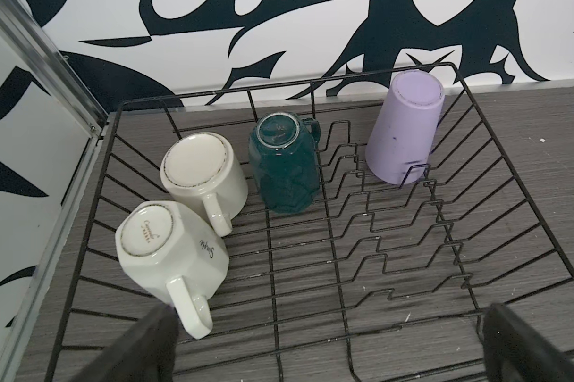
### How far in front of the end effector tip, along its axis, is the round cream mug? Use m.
0.227 metres

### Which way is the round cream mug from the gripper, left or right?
left

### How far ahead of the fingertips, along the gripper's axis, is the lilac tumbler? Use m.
0.281 metres

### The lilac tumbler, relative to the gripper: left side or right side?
right

